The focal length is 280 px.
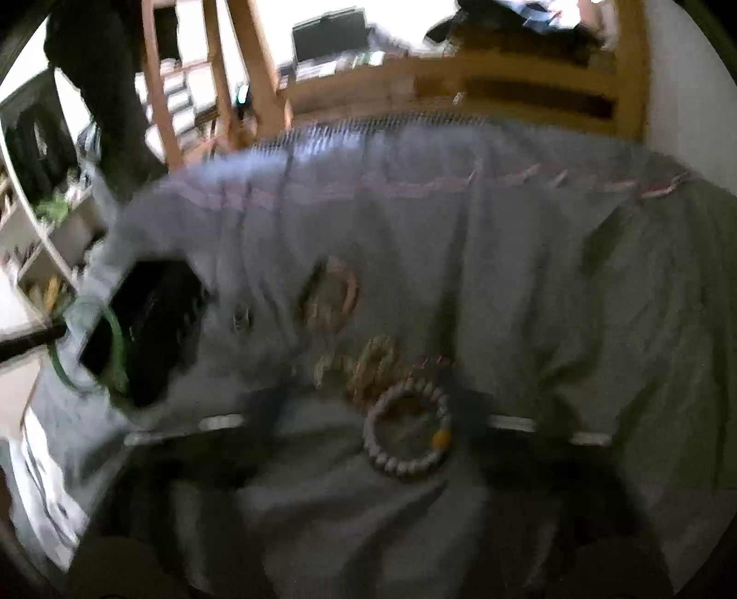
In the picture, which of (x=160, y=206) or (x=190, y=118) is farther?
(x=190, y=118)

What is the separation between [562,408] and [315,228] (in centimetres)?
28.8

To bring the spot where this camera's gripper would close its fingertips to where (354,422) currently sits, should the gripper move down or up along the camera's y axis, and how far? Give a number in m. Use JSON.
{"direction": "down", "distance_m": 0.051}

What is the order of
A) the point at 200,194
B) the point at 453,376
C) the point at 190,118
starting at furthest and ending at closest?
the point at 190,118 > the point at 200,194 > the point at 453,376

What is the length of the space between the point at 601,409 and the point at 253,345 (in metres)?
0.279

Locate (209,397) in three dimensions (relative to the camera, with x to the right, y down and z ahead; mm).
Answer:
(-140, 88, 213)

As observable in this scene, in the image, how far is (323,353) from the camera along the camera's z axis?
0.743ft

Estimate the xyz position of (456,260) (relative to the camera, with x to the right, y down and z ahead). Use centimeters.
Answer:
(7.6, -3.3, 23.7)

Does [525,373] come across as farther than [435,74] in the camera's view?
No

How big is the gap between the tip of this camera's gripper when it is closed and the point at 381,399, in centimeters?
7.2

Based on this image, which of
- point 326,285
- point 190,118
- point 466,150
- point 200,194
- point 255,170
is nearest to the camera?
point 326,285

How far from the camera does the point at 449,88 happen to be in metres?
1.280

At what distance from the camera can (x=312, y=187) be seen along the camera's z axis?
0.381 metres

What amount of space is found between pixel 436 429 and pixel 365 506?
0.068 meters

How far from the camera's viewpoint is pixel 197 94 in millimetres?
1736

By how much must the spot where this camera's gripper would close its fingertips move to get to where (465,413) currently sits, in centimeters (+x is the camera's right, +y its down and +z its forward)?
(6.0, 3.6, 3.2)

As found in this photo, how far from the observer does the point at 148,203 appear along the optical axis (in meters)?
0.354

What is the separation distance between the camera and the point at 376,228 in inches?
11.06

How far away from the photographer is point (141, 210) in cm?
34.3

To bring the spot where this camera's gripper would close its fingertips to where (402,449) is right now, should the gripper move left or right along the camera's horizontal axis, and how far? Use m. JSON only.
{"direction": "right", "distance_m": 0.021}

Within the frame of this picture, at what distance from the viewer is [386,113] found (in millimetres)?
659

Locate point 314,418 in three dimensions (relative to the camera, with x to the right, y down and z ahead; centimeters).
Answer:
(-3.9, 8.7, 19.1)

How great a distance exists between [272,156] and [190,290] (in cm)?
36.9

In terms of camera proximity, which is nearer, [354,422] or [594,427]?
[594,427]

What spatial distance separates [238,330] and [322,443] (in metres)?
0.140

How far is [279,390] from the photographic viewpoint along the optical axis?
21.6 centimetres

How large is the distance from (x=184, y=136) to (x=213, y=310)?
2108 mm
